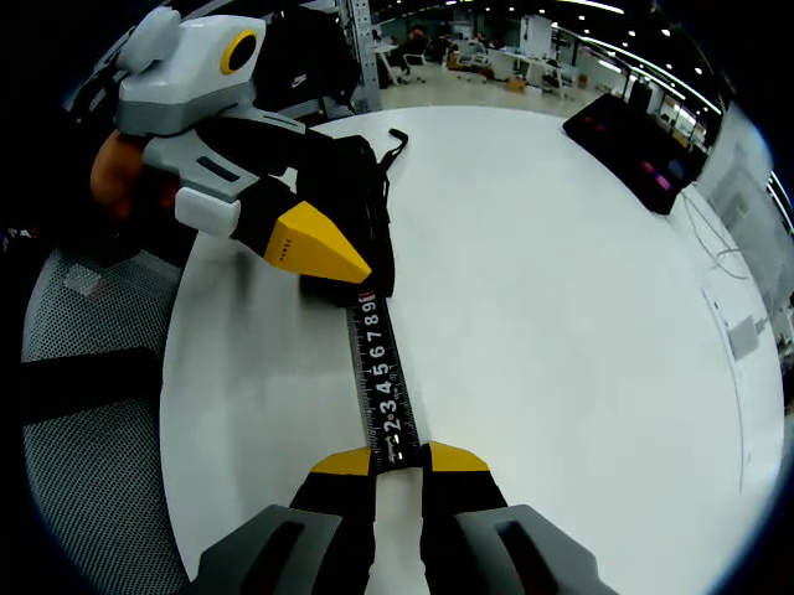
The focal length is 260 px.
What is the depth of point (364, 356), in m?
0.128
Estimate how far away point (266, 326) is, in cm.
17.3
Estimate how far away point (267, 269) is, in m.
0.200
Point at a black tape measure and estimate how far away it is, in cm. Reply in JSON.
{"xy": [395, 445], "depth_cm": 10.6}
